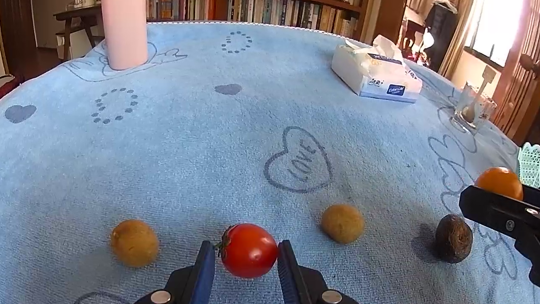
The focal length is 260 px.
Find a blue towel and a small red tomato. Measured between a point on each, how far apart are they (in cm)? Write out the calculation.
Blue towel: at (186, 142), depth ≈ 21.1 cm
Small red tomato: at (247, 250), depth ≈ 10.9 cm
Offset in the image plane ≈ 8.0 cm
Depth offset = 21.1 - 10.9 = 10.2 cm
Straight-line distance = √(offset in the image plane² + depth offset²) = √(8.0² + 10.2²) = 13.0 cm
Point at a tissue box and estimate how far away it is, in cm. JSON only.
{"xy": [390, 79], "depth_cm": 30.1}
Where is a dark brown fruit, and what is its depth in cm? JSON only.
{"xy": [453, 243], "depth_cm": 14.3}
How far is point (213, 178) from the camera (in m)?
0.188
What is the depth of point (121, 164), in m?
0.182
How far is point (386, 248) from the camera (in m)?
0.160
